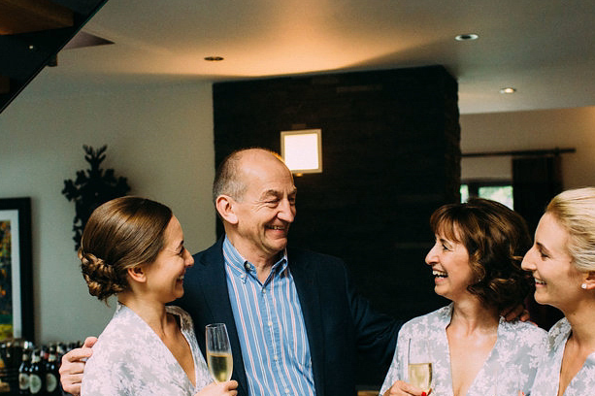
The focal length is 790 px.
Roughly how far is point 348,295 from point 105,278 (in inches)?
34.9

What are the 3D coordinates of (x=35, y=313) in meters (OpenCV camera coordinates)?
(-2.24, 0.98, 6.69)

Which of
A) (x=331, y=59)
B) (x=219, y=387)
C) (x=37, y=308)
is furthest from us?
(x=37, y=308)

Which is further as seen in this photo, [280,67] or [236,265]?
[280,67]

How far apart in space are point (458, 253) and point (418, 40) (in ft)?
10.7

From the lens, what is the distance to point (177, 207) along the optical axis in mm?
6420

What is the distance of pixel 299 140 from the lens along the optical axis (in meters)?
5.22

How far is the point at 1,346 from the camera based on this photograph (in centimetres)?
540

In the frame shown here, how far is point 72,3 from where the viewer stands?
3.03 meters

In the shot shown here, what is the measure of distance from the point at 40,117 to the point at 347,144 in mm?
2699

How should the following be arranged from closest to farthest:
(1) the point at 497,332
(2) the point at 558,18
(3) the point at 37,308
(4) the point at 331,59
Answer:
(1) the point at 497,332, (2) the point at 558,18, (4) the point at 331,59, (3) the point at 37,308

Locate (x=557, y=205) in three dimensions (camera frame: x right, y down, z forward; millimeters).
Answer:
(603, 17, 1845)

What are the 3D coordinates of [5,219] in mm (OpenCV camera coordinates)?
(-2547, 191, 6834)

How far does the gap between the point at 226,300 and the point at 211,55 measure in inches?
129

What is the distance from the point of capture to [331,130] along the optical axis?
20.1 feet

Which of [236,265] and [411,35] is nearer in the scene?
[236,265]

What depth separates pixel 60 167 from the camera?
6.73 metres

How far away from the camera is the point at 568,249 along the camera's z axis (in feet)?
5.91

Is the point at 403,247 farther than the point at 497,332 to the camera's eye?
Yes

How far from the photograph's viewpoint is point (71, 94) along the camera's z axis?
671cm

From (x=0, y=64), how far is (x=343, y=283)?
1.51 meters

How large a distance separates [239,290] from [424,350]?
59 cm

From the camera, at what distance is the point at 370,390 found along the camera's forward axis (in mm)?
4970
